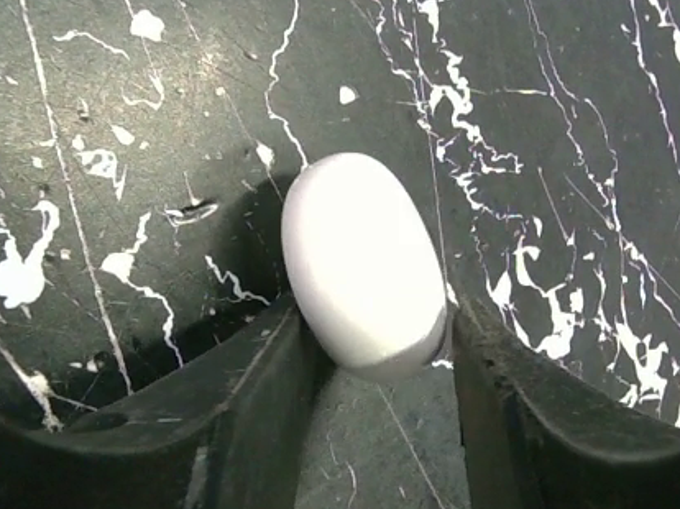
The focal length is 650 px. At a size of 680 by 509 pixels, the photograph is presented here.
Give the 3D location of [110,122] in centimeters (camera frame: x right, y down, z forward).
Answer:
(-4.6, -2.7, 13.1)

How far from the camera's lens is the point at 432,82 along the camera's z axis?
0.171 metres

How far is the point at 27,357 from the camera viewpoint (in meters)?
0.126

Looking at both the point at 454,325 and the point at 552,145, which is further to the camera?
the point at 552,145

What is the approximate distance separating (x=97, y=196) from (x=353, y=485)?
0.093m

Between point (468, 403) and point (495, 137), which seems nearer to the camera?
point (468, 403)

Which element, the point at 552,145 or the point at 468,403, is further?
the point at 552,145

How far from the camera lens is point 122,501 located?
0.174ft

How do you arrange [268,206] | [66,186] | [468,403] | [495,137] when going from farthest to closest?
[495,137], [268,206], [66,186], [468,403]

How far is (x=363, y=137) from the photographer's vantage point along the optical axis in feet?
0.527

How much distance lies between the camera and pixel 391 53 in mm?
164

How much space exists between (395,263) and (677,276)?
0.168 metres

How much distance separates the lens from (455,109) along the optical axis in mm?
176

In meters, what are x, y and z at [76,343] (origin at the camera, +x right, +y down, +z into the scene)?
(-0.051, 0.017, 0.130)

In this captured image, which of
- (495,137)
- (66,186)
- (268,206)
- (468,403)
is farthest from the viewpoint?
(495,137)

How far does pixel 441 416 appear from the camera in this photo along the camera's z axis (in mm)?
177

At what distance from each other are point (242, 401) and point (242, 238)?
0.064 m

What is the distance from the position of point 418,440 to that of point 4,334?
103 mm

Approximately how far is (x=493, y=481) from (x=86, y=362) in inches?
3.38

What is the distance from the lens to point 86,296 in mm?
130

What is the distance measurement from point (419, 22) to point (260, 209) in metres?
0.068

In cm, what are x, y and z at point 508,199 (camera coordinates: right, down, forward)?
(5.0, -1.6, 18.7)

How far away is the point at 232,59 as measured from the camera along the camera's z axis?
0.143 meters
